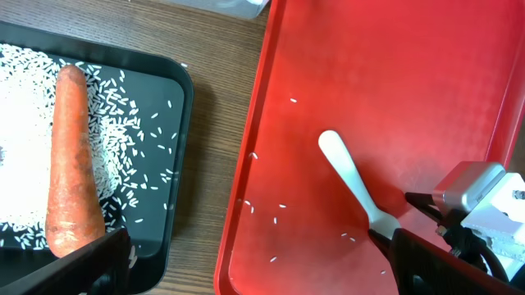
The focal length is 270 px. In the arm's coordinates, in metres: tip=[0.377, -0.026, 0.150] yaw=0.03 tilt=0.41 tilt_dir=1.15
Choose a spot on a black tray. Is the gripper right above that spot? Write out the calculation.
Black tray: pixel (157, 74)
Where the gripper would land: (230, 168)
Offset right in the image ≈ -0.063 m
Offset up in the image ≈ 0.083 m
Image right, in the arm's axes = (cos(yaw), sin(yaw)) = (cos(0.03), sin(0.03)) = (1.000, 0.030)
Image up, in the arm's axes = (-sin(yaw), cos(yaw)) = (-0.030, 1.000)
Move = offset right * image right + offset up * image up = -0.063 * (1.000, 0.030) + 0.083 * (-0.030, 1.000) = (-0.065, 0.081) m
Goal = tip + move = (0.377, -0.026) + (-0.065, 0.081) = (0.312, 0.055) m
Distance to move = sqrt((-0.065)^2 + 0.081^2) = 0.104 m
Lined up (within 0.02 m)? 0.104 >= 0.02, so no
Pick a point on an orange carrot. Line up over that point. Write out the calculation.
Orange carrot: pixel (74, 218)
Where the gripper would land: (230, 168)
Offset right in the image ≈ -0.118 m
Offset up in the image ≈ -0.029 m
Image right, in the arm's axes = (cos(yaw), sin(yaw)) = (cos(0.03), sin(0.03)) = (1.000, 0.030)
Image up, in the arm's axes = (-sin(yaw), cos(yaw)) = (-0.030, 1.000)
Move = offset right * image right + offset up * image up = -0.118 * (1.000, 0.030) + (-0.029) * (-0.030, 1.000) = (-0.117, -0.033) m
Goal = tip + move = (0.377, -0.026) + (-0.117, -0.033) = (0.260, -0.059) m
Distance to move = sqrt((-0.117)^2 + (-0.033)^2) = 0.122 m
Already lined up (within 0.02 m)? 0.122 >= 0.02, so no
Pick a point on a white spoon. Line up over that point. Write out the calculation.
White spoon: pixel (383, 222)
Where the gripper would land: (230, 168)
Offset right in the image ≈ 0.162 m
Offset up in the image ≈ -0.061 m
Image right, in the arm's axes = (cos(yaw), sin(yaw)) = (cos(0.03), sin(0.03)) = (1.000, 0.030)
Image up, in the arm's axes = (-sin(yaw), cos(yaw)) = (-0.030, 1.000)
Move = offset right * image right + offset up * image up = 0.162 * (1.000, 0.030) + (-0.061) * (-0.030, 1.000) = (0.164, -0.056) m
Goal = tip + move = (0.377, -0.026) + (0.164, -0.056) = (0.541, -0.082) m
Distance to move = sqrt(0.164^2 + (-0.056)^2) = 0.173 m
Already lined up (within 0.02 m)? 0.173 >= 0.02, so no
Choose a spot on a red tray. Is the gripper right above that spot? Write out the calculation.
Red tray: pixel (399, 70)
Where the gripper would land: (230, 168)
Offset right in the image ≈ 0.175 m
Offset up in the image ≈ 0.100 m
Image right, in the arm's axes = (cos(yaw), sin(yaw)) = (cos(0.03), sin(0.03)) = (1.000, 0.030)
Image up, in the arm's axes = (-sin(yaw), cos(yaw)) = (-0.030, 1.000)
Move = offset right * image right + offset up * image up = 0.175 * (1.000, 0.030) + 0.100 * (-0.030, 1.000) = (0.172, 0.105) m
Goal = tip + move = (0.377, -0.026) + (0.172, 0.105) = (0.549, 0.079) m
Distance to move = sqrt(0.172^2 + 0.105^2) = 0.202 m
Lined up (within 0.02 m)? 0.202 >= 0.02, so no
